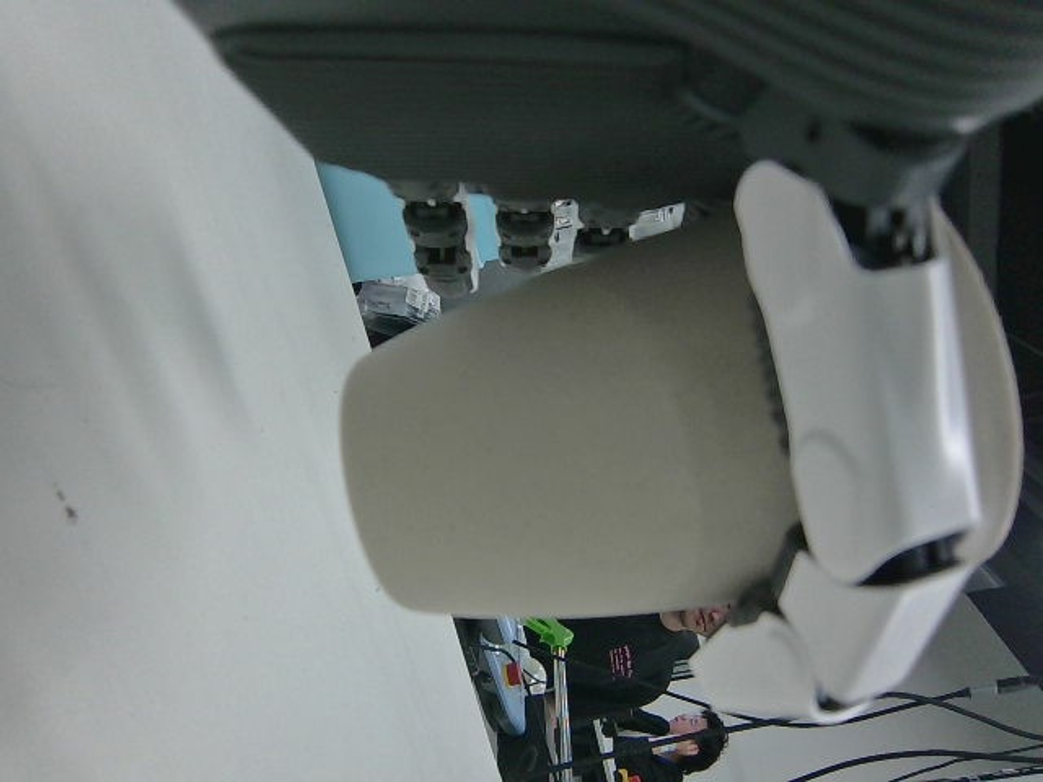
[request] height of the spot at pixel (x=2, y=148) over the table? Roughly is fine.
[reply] ~0 millimetres
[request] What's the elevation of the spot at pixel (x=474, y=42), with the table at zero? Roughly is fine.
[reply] ~146 millimetres
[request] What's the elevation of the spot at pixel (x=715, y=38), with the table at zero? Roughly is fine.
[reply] ~165 millimetres
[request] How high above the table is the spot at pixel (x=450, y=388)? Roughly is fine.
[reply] ~128 millimetres
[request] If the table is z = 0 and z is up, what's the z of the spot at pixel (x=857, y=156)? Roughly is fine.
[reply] ~177 millimetres
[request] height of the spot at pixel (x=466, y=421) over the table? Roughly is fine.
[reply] ~130 millimetres
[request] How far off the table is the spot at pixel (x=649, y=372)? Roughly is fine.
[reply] ~158 millimetres
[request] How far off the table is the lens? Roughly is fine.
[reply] ~151 millimetres
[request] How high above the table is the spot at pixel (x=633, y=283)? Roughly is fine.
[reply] ~159 millimetres
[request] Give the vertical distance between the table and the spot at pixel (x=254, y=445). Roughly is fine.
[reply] ~0 millimetres
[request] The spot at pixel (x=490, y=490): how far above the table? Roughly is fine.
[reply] ~132 millimetres
